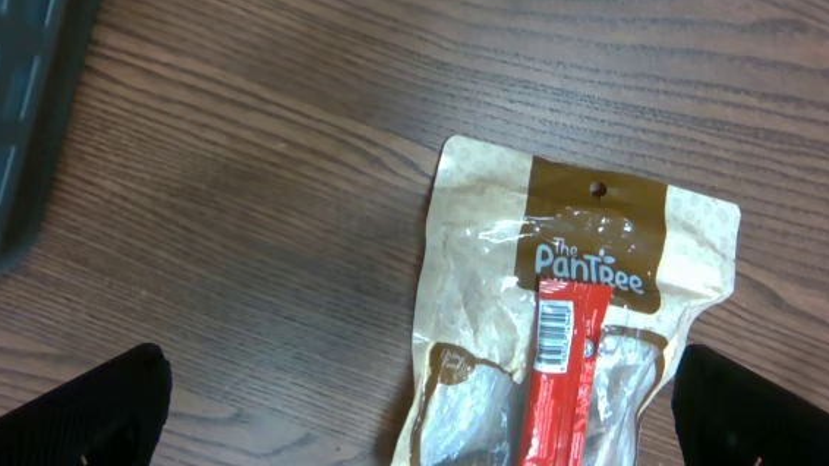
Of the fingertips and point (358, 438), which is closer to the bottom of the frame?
Point (358, 438) is nearer the bottom of the frame than the fingertips.

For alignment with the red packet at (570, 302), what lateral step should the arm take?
That's 71 mm right.

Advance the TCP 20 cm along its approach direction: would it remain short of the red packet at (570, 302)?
nope

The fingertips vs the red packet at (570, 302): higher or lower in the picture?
The fingertips are lower in the picture.

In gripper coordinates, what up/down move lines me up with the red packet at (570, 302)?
Move the gripper 61 mm down.

